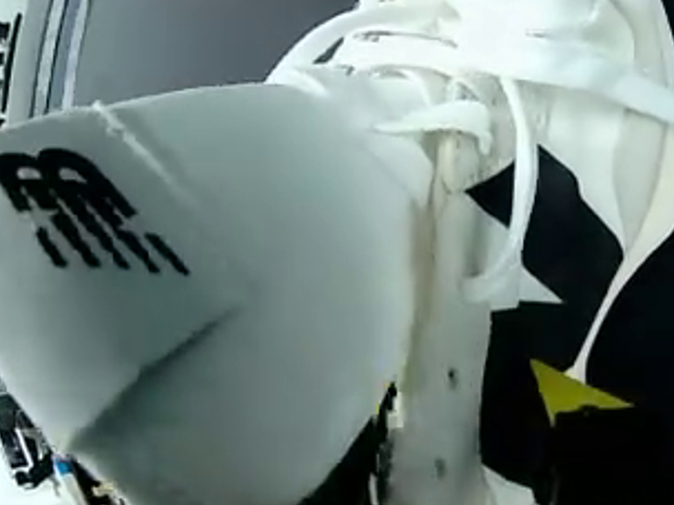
* **point-to-point distance the shoe at [544, 69]–the surface at [639, 335]:** 0.11 m
* **point-to-point distance the surface at [526, 293]–the surface at [617, 67]:** 0.06 m
* **nearer the camera, the shoe at [544, 69] or the surface at [189, 52]:** the shoe at [544, 69]
* **range the surface at [189, 52] to the surface at [462, 220]:** 0.31 m
* **the surface at [526, 293] observed depth:** 0.10 m
* **viewer distance to the surface at [617, 67]:** 0.08 m
